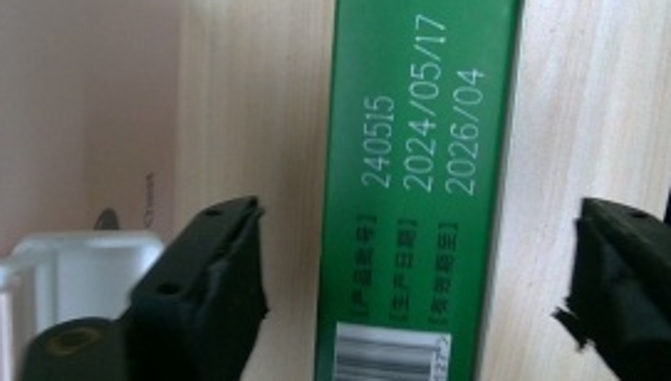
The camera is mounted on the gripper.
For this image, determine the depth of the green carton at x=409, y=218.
About 3.5 inches.
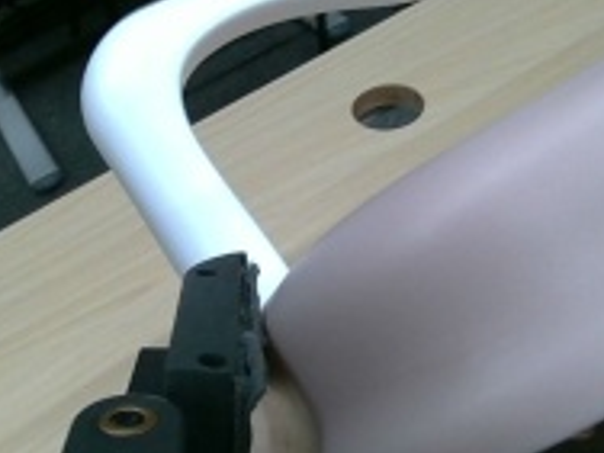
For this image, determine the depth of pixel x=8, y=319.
About 16.3 inches.
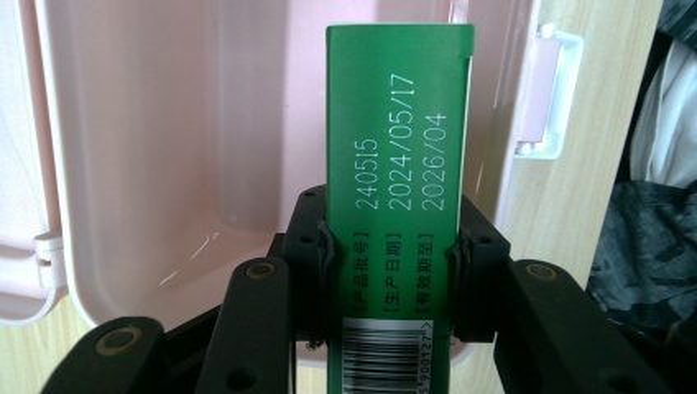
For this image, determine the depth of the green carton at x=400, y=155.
About 3.0 inches.
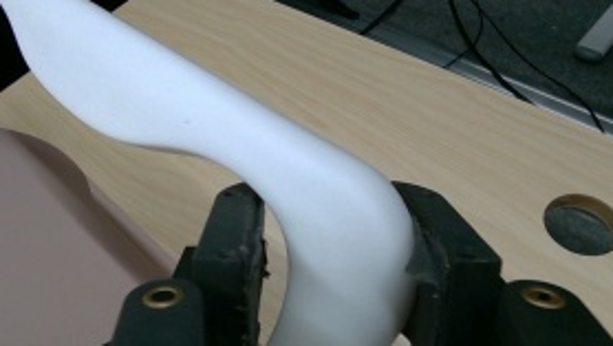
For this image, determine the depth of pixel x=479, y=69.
About 51.2 inches.
